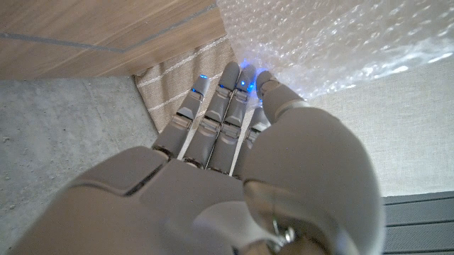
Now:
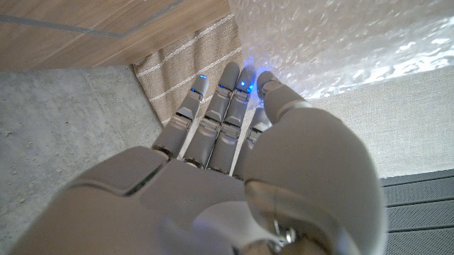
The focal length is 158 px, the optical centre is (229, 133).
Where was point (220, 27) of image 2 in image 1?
[219, 45]
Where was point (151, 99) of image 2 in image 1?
[150, 109]
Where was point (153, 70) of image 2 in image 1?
[153, 81]
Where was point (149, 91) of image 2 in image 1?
[148, 101]
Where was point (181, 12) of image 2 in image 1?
[182, 32]
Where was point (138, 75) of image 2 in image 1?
[139, 85]
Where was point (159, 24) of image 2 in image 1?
[160, 41]
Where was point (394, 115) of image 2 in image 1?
[386, 136]
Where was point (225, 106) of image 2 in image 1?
moved
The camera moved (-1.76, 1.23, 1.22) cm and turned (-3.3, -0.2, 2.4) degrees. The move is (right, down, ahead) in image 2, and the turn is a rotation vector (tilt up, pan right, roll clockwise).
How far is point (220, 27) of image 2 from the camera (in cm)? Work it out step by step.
Same point in image 1: (219, 45)
Lens distortion: small, but non-square pixels can throw off triangulation
Depth ≈ 59.4 cm
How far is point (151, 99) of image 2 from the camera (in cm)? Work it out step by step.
Same point in image 1: (150, 109)
Lens distortion: small
Corrected for the turn = (150, 109) rotated by (3.3, 0.2, -2.4) degrees = (149, 103)
Disparity in y = 103 - 99 = 4 px, too small to triangulate
Depth ≈ 74.5 cm
